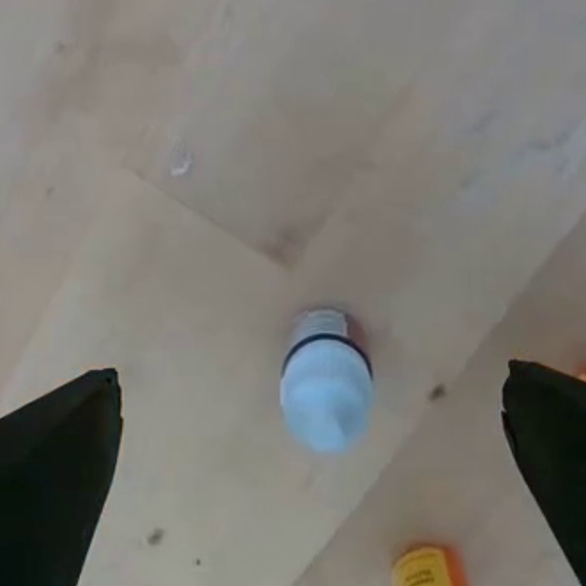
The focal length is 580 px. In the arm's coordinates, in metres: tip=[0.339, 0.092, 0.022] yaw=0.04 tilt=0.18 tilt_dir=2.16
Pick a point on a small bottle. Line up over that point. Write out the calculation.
Small bottle: pixel (323, 376)
Spot straight below the gripper: (308, 378)
Offset right in the image ≈ 0.002 m
Offset up in the image ≈ 0.003 m
Image right, in the arm's axes = (cos(yaw), sin(yaw)) = (cos(0.04), sin(0.04)) = (0.999, 0.040)
Image up, in the arm's axes = (-sin(yaw), cos(yaw)) = (-0.040, 0.999)
Move = offset right · image right + offset up · image up = 0.002 · (0.999, 0.040) + 0.003 · (-0.040, 0.999) = (0.002, 0.003) m
Goal = tip + move = (0.339, 0.092) + (0.002, 0.003) = (0.341, 0.095) m
Length of the move = √(0.002² + 0.003²) = 0.004 m
Lined up before the move (within 0.02 m)? 0.004 < 0.02, so yes
